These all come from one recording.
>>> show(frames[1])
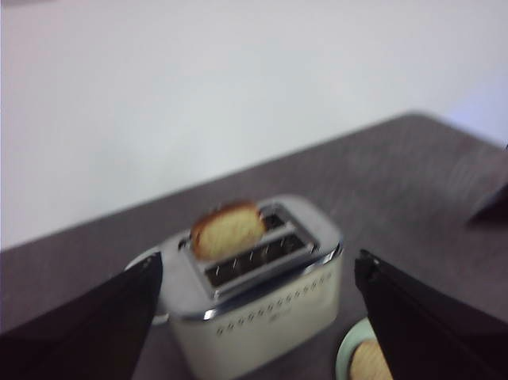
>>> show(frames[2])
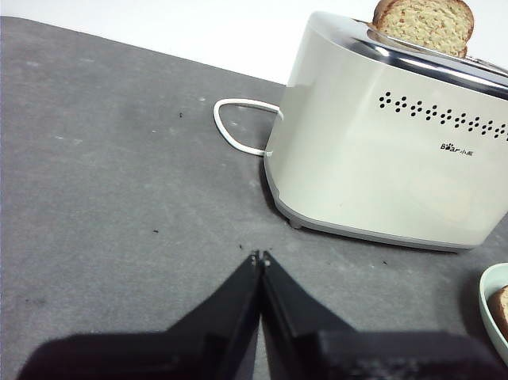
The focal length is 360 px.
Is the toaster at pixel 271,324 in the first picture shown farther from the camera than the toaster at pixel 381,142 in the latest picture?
yes
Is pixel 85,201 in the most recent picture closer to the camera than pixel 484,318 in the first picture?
no
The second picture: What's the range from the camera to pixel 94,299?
0.240 m
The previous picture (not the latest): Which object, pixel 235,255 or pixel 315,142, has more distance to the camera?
pixel 315,142
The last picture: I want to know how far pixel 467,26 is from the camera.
0.350 m
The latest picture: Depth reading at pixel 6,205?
0.284 m
